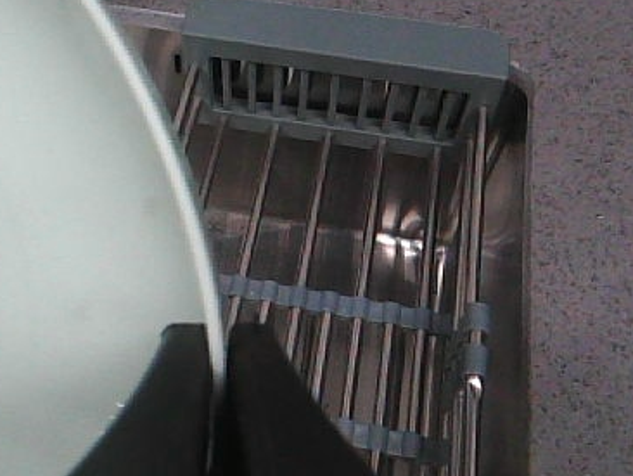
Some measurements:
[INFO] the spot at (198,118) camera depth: 53.7cm.
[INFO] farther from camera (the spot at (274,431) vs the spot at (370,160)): The spot at (370,160).
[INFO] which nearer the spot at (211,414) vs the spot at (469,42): The spot at (211,414).
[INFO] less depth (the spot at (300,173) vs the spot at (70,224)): The spot at (70,224).
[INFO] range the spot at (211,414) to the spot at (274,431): 1.4cm.
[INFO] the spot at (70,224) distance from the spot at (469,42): 39.5cm.
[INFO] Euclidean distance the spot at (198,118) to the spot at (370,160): 11.3cm.
